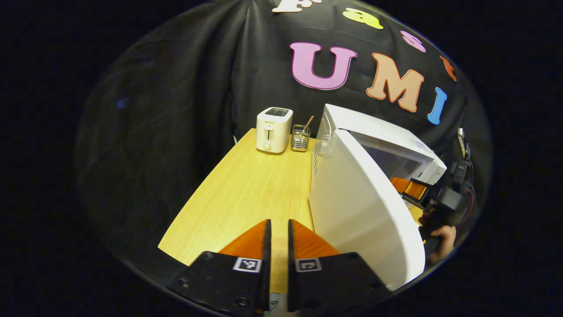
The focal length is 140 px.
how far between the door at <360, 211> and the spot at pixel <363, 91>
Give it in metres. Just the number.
0.644
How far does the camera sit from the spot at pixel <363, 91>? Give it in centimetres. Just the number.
50.4
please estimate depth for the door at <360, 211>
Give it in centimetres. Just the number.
14.7
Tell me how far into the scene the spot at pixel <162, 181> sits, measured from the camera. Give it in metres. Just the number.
0.377
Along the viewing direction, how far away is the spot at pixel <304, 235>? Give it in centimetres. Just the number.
10.4
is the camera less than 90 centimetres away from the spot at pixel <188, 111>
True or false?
true
